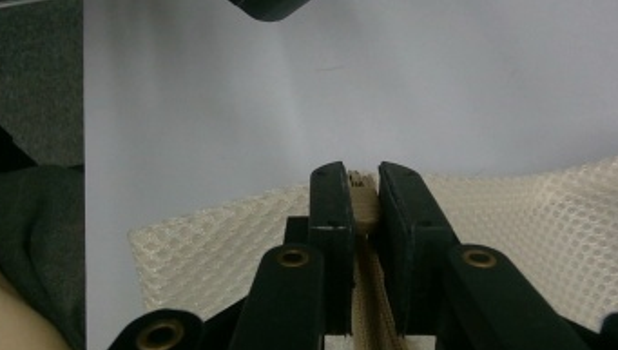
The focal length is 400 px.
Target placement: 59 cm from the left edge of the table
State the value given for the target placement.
59 cm
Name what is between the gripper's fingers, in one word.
Zipper
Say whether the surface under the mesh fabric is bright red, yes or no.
No, it's white.
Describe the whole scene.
A black two-fingered gripper is closed around a tan, strip-like piece attached to cream mesh fabric. The fabric lies on a plain white surface. At the left edge there is a grey textured area and part of a person in dark clothing.
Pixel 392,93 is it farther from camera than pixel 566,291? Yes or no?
yes
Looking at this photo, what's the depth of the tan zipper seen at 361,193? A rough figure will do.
9 centimetres
